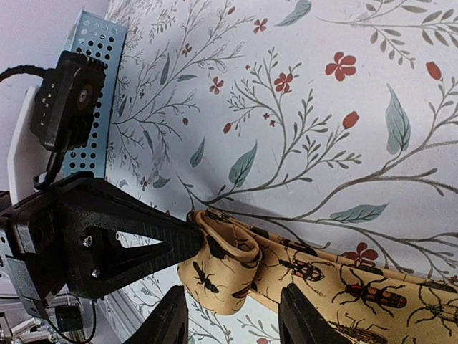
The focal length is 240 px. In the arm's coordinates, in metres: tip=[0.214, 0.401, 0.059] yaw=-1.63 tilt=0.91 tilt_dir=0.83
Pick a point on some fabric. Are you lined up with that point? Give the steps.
Fabric: pixel (374, 304)
Going straight down, the gripper lands at: (285, 271)
Offset right in the picture ≈ 0.050 m
Offset up in the picture ≈ -0.011 m
Picture right, in the arm's axes = (cos(yaw), sin(yaw)) = (cos(-1.63), sin(-1.63)) = (-0.059, -0.998)
Picture up, in the arm's axes = (-sin(yaw), cos(yaw)) = (0.998, -0.059)
Move = offset right × picture right + offset up × picture up = 0.050 × (-0.059, -0.998) + (-0.011) × (0.998, -0.059) = (-0.014, -0.049) m
Target = tip + move = (0.214, 0.401) + (-0.014, -0.049) = (0.200, 0.352) m
Distance to move = √((-0.014)² + (-0.049)²) = 0.051 m
Lined up (within 0.02 m)? 0.051 ≥ 0.02, so no
